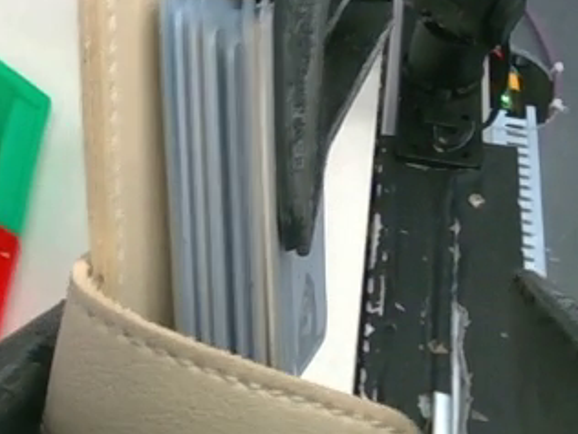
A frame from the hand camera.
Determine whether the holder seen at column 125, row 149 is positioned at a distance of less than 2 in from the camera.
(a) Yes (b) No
b
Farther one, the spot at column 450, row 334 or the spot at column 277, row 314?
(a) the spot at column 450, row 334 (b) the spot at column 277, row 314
a
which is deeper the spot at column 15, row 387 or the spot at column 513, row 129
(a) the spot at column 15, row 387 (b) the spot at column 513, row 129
b
